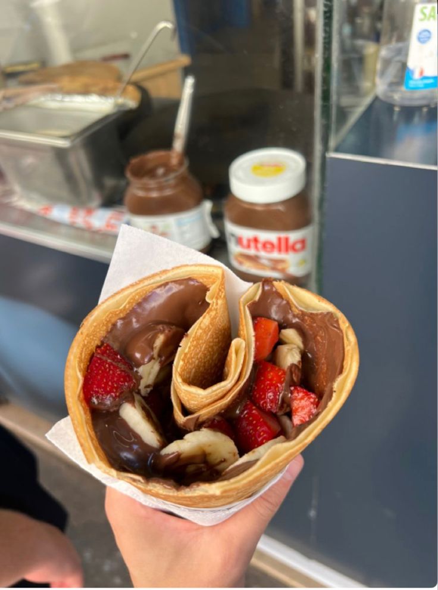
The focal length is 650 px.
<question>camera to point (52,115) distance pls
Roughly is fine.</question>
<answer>88 centimeters.</answer>
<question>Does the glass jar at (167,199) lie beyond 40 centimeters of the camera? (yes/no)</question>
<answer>Yes.</answer>
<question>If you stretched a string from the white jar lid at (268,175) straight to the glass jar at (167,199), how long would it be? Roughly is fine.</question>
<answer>13 centimeters.</answer>
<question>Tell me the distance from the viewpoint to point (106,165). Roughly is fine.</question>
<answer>90 centimeters.</answer>
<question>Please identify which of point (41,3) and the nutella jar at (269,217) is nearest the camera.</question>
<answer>The nutella jar at (269,217).</answer>
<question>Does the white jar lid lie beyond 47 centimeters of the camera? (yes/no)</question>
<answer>Yes.</answer>
